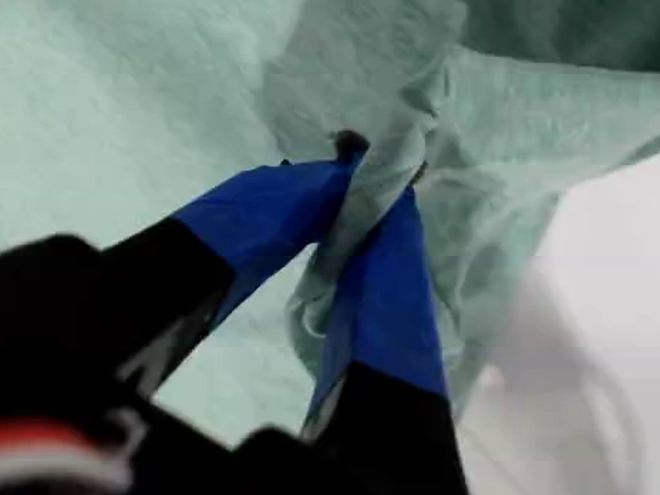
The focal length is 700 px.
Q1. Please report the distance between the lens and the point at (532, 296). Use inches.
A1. 9.0

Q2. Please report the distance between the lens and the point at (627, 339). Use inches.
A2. 8.7

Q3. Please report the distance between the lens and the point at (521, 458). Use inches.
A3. 10.0

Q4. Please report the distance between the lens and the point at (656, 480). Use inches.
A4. 9.2

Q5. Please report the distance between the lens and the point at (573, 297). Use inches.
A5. 8.8

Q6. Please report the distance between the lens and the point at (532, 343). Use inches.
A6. 9.3

